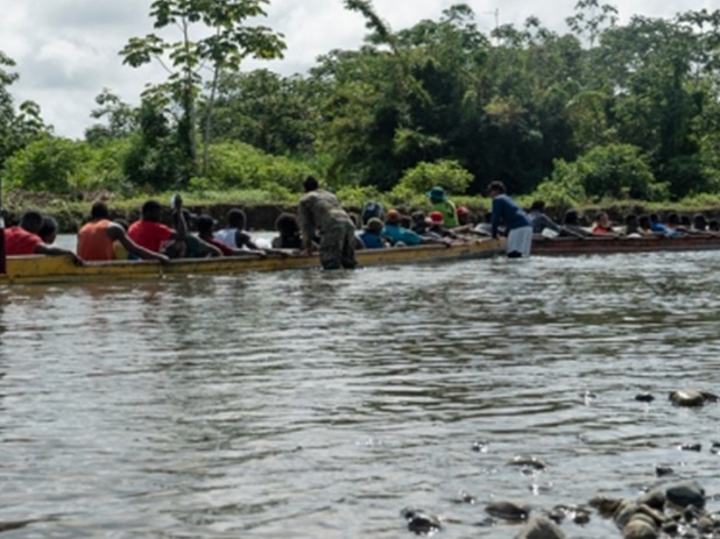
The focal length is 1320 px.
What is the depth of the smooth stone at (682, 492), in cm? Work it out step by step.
Opposite edges: (664, 494), (704, 494)
True size ~ 16.4 cm
Size in pixels = 704 - 664 = 40 px
Depth = focal length * true size / size in pixels = 1320 * 16.4 / 40 = 541.2 cm
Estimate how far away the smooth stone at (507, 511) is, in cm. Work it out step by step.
Opposite edges: (485, 505), (529, 516)
True size ~ 17.9 cm
Size in pixels = sqrt((529 - 485)**2 + (516 - 505)**2) = 45 px
Depth = focal length * true size / size in pixels = 1320 * 17.9 / 45 = 525.1 cm
